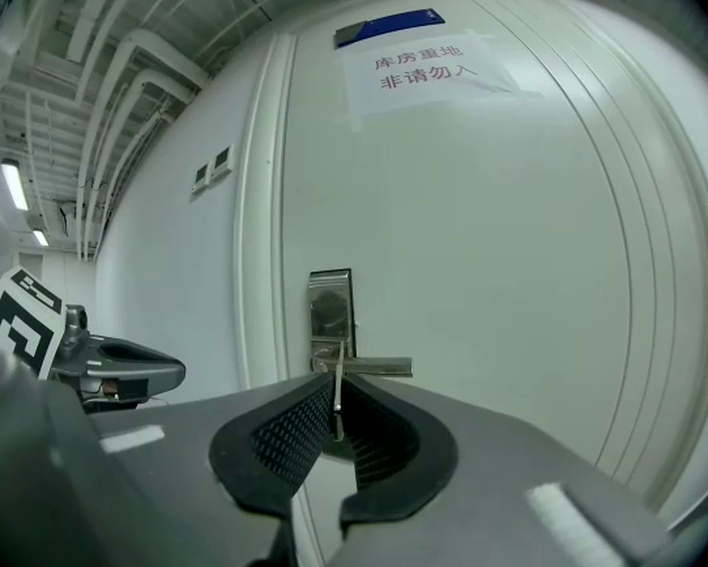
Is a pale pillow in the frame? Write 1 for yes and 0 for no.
0

In this image, is the lock plate over 50 centimetres away from the camera? Write 1 for yes and 0 for no. If it isn't there, say missing.
0

